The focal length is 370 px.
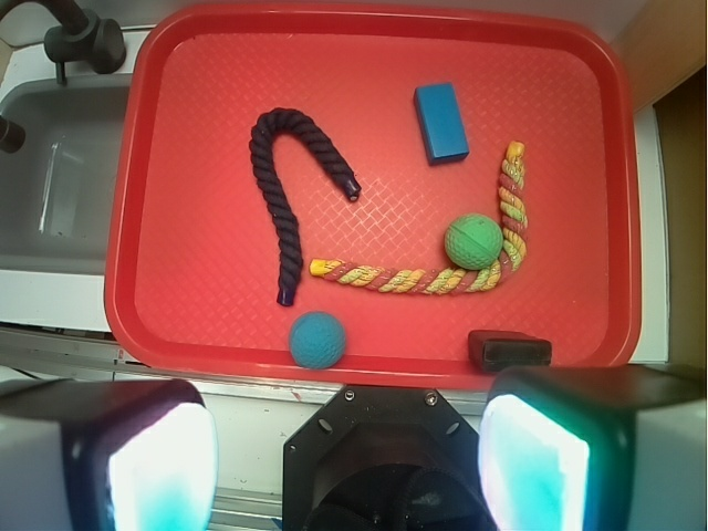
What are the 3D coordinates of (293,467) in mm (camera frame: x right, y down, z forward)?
(-32, 147, 269)

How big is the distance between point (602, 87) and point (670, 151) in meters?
0.081

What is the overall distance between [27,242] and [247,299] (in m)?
0.208

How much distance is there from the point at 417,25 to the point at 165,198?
0.260 metres

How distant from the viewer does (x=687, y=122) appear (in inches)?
10.43

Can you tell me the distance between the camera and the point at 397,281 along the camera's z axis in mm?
271

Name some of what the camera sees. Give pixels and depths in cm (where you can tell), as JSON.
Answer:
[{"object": "blue ball", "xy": [318, 339], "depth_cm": 25.5}, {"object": "green ball", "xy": [475, 241], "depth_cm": 25.2}, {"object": "blue block", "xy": [441, 122], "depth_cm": 28.5}, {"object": "navy rope", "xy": [273, 190]}, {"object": "striped rope", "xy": [420, 279]}, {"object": "black box", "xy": [509, 350], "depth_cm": 24.0}]

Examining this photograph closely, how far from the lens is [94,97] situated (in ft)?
1.023

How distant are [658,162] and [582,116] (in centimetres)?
8.3

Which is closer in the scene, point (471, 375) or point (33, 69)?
point (471, 375)

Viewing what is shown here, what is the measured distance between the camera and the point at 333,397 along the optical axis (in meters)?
0.267

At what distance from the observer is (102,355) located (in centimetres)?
29.1

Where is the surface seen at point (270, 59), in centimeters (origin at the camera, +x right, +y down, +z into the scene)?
(-5.7, -18.4, 30.9)

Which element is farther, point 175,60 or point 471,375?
point 175,60

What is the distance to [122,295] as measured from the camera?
28.2cm

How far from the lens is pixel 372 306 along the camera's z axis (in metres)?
0.286

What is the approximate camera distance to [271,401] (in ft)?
0.932
